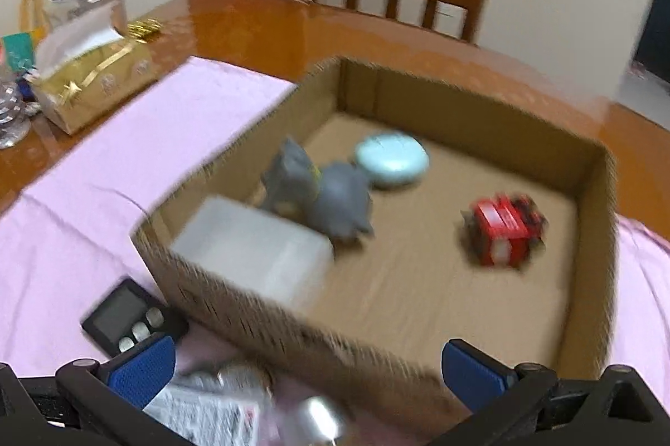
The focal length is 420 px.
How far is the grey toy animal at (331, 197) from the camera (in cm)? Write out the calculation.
Real size ≈ 7.0 cm
Edge pixels: (267, 170), (369, 213)
Size in pixels = sqrt((369 - 267)^2 + (213 - 170)^2) = 111 px
Distance = focal length * real size / size in pixels = 420 * 7.0 / 111 = 26.5 cm
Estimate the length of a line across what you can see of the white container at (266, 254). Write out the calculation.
Real size ≈ 8.9 cm
Edge pixels: (190, 220), (323, 280)
Size in pixels = sqrt((323 - 190)^2 + (280 - 220)^2) = 146 px
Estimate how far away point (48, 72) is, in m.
0.367
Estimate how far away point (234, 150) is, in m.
0.266
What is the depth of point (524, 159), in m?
0.318
